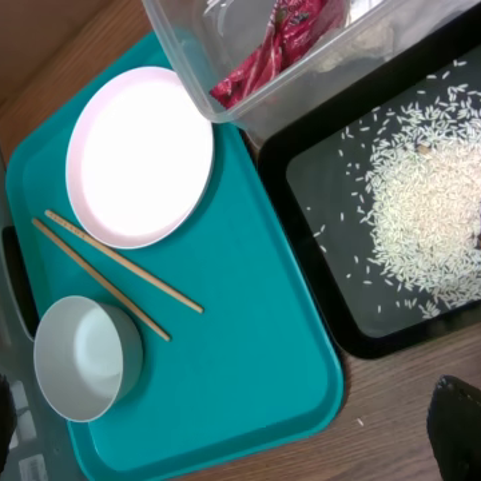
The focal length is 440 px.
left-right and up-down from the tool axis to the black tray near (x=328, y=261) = right: 8.8 cm, down: 9.4 cm
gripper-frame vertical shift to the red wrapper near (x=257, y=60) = up: 5.8 cm
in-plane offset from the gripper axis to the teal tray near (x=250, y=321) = right: 2.6 cm, down: 15.7 cm
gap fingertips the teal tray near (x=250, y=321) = 29.7 cm
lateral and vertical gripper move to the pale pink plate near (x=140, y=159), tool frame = left: 8.5 cm, down: 4.2 cm
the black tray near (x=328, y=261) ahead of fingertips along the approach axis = 24.6 cm
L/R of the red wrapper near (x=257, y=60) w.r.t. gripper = right
